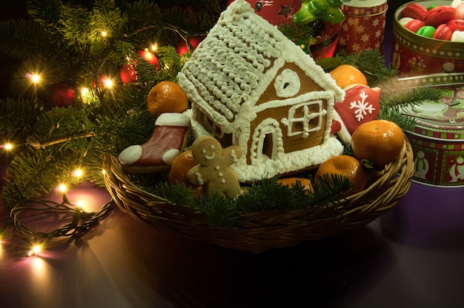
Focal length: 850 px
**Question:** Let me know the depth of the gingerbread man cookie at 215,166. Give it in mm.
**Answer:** 883

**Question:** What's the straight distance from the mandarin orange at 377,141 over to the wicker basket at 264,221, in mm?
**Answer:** 161

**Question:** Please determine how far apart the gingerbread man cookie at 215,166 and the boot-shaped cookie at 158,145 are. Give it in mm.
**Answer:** 100

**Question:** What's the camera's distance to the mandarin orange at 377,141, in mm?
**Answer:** 913

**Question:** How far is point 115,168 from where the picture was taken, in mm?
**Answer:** 949

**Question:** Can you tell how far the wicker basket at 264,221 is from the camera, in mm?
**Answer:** 849

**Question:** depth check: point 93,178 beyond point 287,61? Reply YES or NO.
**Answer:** YES.

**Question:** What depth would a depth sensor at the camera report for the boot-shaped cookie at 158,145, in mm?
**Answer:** 955

